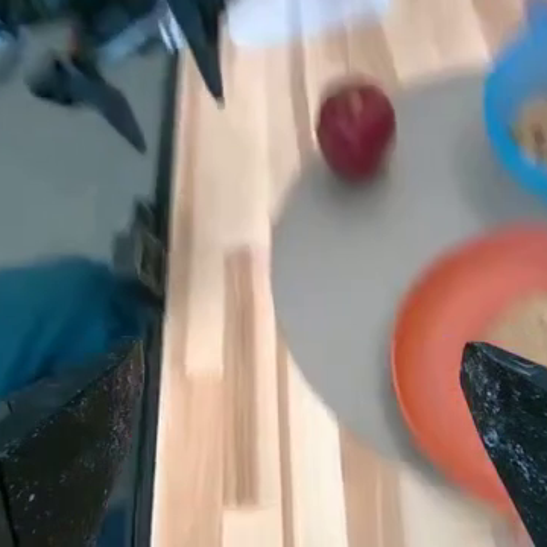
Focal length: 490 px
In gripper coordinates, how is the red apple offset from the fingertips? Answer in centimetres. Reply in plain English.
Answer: 6.4 centimetres right, 3.8 centimetres up and 31.7 centimetres forward in the gripper frame.
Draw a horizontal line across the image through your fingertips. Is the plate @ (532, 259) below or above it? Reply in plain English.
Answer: The plate @ (532, 259) appears above the fingertips in the image.
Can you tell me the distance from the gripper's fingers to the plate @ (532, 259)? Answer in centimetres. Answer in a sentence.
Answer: That's about 31.4 centimetres.
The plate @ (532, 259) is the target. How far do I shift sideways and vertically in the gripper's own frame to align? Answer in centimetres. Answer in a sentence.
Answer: The in-plane displacement from the gripper axis to the plate @ (532, 259) amounts to 18.7 centimetres right and 5.8 centimetres down.
